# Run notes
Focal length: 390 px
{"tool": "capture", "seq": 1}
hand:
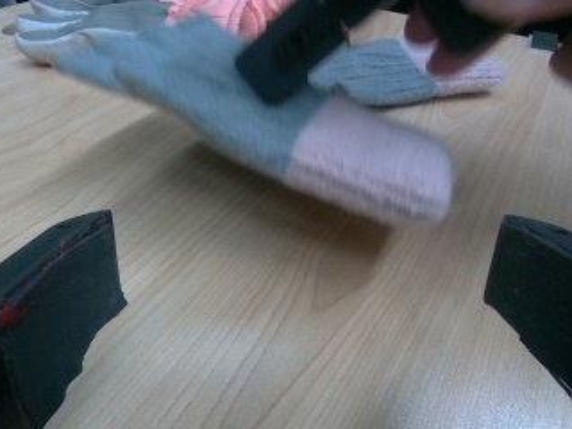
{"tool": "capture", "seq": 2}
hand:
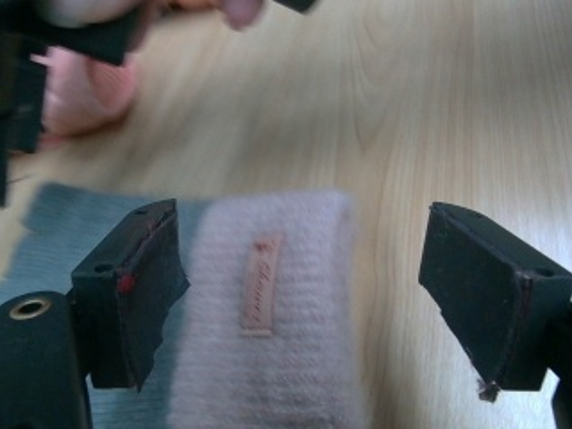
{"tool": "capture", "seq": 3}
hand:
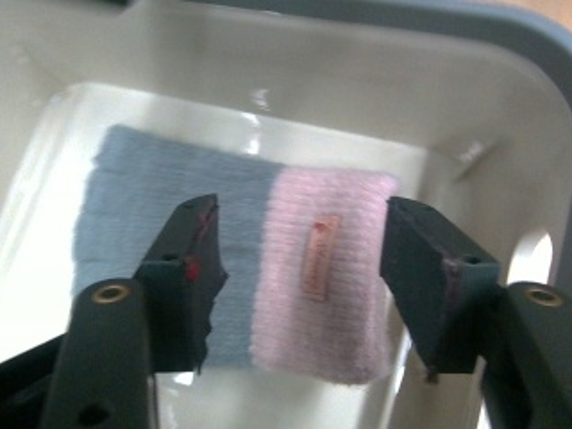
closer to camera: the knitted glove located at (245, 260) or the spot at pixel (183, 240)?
spot at pixel (183, 240)
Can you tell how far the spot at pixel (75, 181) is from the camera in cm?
21.9
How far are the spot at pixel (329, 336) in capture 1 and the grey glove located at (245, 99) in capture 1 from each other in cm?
9.4
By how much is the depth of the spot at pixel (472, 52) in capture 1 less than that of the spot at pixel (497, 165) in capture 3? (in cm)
2.6
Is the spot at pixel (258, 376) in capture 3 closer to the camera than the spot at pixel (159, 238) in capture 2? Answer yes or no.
no
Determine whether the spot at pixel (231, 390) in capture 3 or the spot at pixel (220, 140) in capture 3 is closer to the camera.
spot at pixel (231, 390) in capture 3
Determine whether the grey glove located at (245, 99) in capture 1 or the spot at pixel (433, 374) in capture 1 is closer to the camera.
spot at pixel (433, 374) in capture 1
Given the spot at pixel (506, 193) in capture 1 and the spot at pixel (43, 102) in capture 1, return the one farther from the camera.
spot at pixel (43, 102) in capture 1
